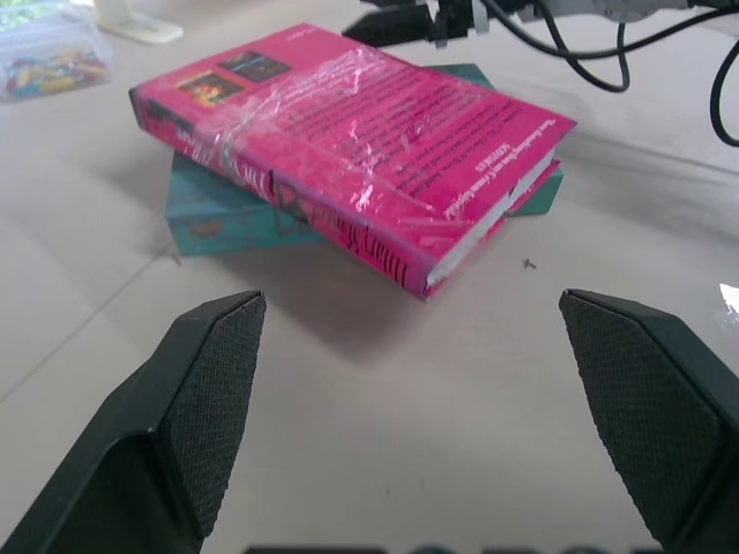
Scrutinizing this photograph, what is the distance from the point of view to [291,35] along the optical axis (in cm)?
33.4

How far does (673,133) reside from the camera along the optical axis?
0.367 m

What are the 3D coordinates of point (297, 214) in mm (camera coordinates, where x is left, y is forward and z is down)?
(36, 229, -33)

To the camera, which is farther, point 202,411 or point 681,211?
point 681,211

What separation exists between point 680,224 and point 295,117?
253 mm

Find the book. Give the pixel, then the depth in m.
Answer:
[346, 139], 0.244 m

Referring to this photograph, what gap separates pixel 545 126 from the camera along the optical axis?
0.262 m

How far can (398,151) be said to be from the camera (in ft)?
0.785

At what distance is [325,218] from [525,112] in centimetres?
14.4

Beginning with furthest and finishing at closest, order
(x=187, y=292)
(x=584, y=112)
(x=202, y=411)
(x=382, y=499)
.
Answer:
(x=584, y=112), (x=187, y=292), (x=382, y=499), (x=202, y=411)

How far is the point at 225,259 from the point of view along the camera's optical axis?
0.252m

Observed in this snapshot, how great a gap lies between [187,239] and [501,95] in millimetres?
208

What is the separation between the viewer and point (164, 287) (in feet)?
0.783

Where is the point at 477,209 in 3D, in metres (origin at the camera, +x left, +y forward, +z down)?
(-0.051, 0.213, -0.033)

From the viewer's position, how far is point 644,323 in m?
0.074

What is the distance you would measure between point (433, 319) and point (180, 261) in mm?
141

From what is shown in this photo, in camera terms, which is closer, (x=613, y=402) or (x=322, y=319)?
(x=613, y=402)

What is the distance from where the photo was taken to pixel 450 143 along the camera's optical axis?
0.246 m
